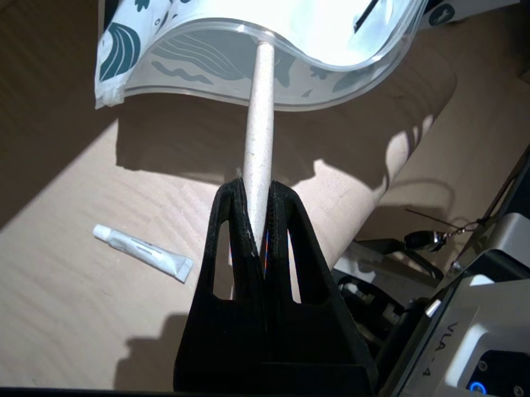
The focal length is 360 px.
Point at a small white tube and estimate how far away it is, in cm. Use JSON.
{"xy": [143, 253], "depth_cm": 25.0}
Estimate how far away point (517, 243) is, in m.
0.376
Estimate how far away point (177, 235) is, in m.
0.265
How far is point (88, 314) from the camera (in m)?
0.244
